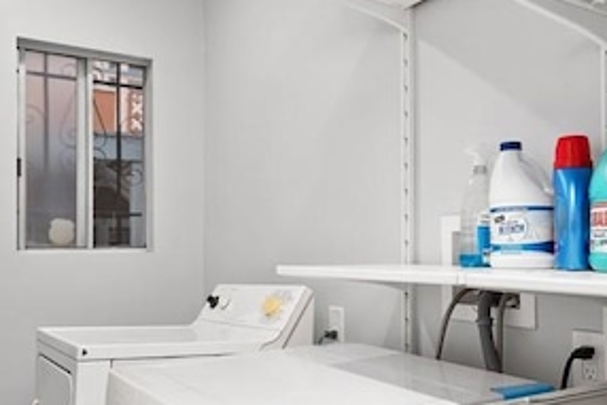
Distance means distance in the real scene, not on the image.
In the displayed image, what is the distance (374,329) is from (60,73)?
1.96 meters

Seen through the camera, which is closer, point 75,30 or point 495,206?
point 495,206

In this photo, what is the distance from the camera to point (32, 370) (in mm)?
2858

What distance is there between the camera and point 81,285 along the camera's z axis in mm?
2965

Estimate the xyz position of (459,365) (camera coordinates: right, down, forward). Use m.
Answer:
(0.38, 0.40, 1.59)

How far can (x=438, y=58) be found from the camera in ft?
5.98

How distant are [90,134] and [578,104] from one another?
7.75 feet

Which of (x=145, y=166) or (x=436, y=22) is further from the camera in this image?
(x=145, y=166)

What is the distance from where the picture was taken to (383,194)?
202 centimetres

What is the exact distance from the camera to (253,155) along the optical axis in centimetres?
282

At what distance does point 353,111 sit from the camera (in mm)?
2175

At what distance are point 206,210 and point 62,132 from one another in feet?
2.41

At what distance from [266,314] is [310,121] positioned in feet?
2.31

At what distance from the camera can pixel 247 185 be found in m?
2.87

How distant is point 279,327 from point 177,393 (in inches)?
33.6

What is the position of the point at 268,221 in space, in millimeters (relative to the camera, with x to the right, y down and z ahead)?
(-135, 81, 2698)

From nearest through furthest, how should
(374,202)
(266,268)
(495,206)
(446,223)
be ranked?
(495,206) → (446,223) → (374,202) → (266,268)

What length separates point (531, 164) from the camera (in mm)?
1366

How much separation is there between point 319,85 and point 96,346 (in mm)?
1155

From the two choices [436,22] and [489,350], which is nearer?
[489,350]

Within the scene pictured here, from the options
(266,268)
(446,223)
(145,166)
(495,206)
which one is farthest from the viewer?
(145,166)

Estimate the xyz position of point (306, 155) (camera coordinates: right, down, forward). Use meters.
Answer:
(0.02, -0.17, 2.44)

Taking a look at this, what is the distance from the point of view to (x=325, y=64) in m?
2.32
